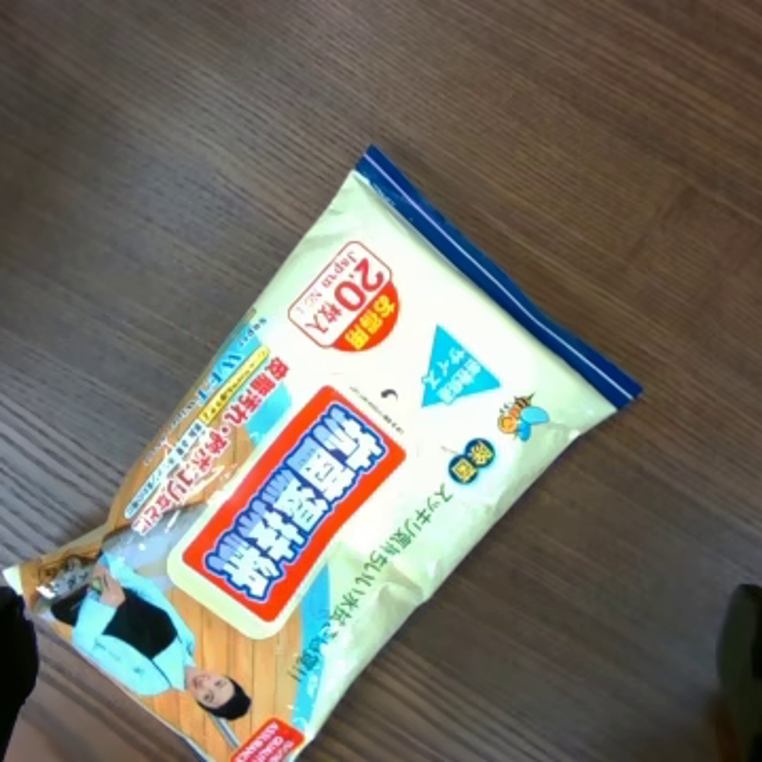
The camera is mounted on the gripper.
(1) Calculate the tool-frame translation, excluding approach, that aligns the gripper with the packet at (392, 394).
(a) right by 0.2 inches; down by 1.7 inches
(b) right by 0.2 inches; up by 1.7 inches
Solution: a
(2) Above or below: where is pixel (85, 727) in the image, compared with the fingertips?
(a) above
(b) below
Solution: b
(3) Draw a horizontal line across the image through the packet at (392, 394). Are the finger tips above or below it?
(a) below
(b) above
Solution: a
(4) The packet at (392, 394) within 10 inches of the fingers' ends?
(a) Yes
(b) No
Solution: a
